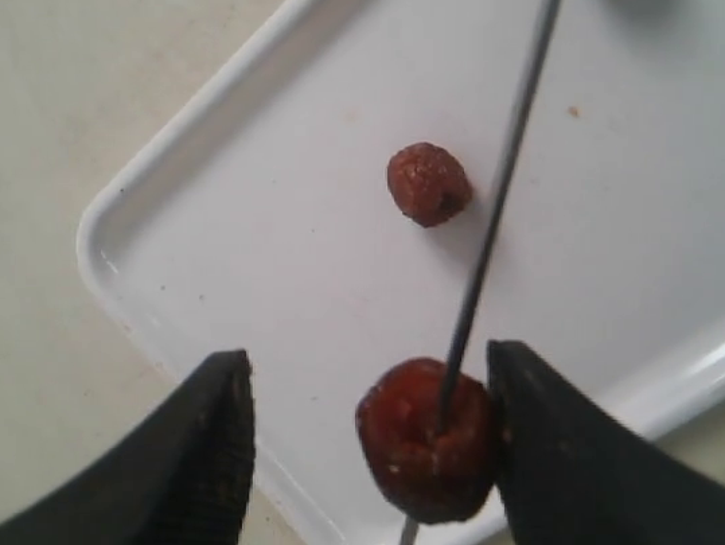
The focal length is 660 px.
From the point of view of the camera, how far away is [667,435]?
234 mm

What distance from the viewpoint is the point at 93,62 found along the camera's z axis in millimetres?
246

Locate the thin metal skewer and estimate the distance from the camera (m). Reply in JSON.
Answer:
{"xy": [501, 189], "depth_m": 0.224}

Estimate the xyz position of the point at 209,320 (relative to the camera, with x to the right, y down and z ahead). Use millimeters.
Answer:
(-61, 19, 265)

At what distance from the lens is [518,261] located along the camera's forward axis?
0.231 meters

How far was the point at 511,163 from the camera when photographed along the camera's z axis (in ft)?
0.726

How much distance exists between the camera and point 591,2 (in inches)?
8.07

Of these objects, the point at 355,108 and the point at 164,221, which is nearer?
the point at 355,108

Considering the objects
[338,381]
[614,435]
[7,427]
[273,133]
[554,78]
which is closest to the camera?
[614,435]

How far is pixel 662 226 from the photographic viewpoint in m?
0.219

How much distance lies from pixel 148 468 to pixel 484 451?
0.054 metres

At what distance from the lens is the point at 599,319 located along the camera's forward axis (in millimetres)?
231

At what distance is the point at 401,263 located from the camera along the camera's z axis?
0.240 metres

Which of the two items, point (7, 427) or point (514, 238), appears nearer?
point (514, 238)

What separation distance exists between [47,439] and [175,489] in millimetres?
252

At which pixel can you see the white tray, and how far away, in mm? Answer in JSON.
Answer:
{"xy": [266, 241], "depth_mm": 250}

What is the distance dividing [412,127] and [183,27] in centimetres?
9.1

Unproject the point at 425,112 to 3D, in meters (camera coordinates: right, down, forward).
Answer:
(0.022, -0.055, 0.224)

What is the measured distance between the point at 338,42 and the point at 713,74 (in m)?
0.120
